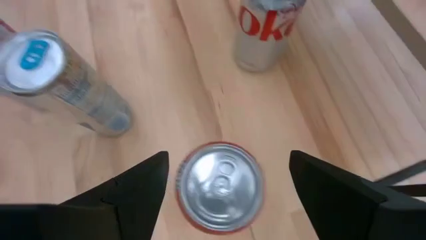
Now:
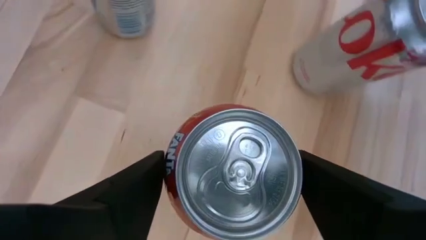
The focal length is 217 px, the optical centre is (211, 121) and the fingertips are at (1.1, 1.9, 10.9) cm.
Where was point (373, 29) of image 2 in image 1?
[253, 13]
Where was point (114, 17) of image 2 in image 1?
[108, 126]
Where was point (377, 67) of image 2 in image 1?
[277, 29]
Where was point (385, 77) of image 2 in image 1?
[290, 28]
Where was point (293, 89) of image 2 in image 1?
[251, 76]
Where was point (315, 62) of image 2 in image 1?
[245, 52]
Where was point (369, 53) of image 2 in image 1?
[264, 25]
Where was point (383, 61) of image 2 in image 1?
[275, 24]
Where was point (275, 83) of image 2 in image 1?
[235, 82]
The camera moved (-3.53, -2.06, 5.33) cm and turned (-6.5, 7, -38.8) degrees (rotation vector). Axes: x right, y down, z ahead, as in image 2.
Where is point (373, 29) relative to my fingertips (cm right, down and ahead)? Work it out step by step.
Match in image 1: (253, 13)
Lens distortion: small
Corrected for the turn = (253, 13) rotated by (6.5, -7, 38.8) degrees = (297, 31)
Disparity in x = 297 - 373 = -76 px
Pixels from centre = 297 - 211 = 86 px
Depth = (focal length * move right - pixels from centre * move ahead) / disparity = (217 * (-3.53) - 86 * 5.33) / (-76) = (-766.01 - 458.38) / (-76) = -1224.39 / (-76) = 16.1 cm
Right of the camera: about 12.2 cm
Down from the camera: about -6.9 cm
Offset = (right, down, depth) - fingertips = (12.2, -6.9, 16.1) - (1.1, 1.9, 10.9) = (11.1, -8.8, 5.2) cm
Between the fingers? no
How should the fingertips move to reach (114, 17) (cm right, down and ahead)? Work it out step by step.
Match in image 1: (108, 126)
Lens distortion: small
Corrected for the turn = (108, 126) rotated by (6.5, -7, 38.8) degrees = (103, 22)
Disparity in x = 103 - 114 = -11 px
Pixels from centre = 103 - 211 = -108 px
Depth = (focal length * move right - pixels from centre * move ahead) / disparity = (217 * (-3.53) - (-108) * 5.33) / (-11) = (-766.01 - (-575.64)) / (-11) = -190.37 / (-11) = 17.3 cm
Right of the camera: about -7.9 cm
Down from the camera: about -8.4 cm
Offset = (right, down, depth) - fingertips = (-7.9, -8.4, 17.3) - (1.1, 1.9, 10.9) = (-9.0, -10.3, 6.4) cm
Between the fingers? no
